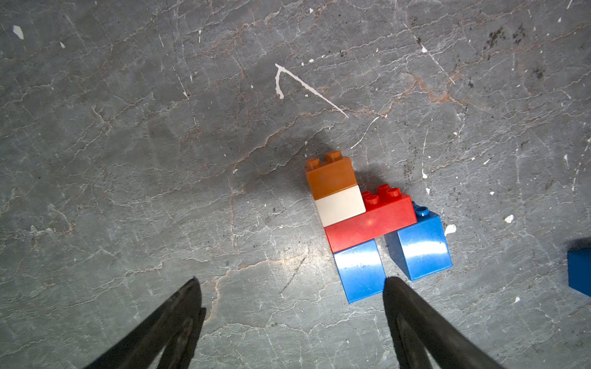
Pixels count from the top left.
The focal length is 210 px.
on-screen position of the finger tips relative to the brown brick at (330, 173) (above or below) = Below.
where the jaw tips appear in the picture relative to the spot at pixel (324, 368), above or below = Above.
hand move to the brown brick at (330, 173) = Right by 2.4 centimeters; up by 2.7 centimeters; forward by 6.3 centimeters.
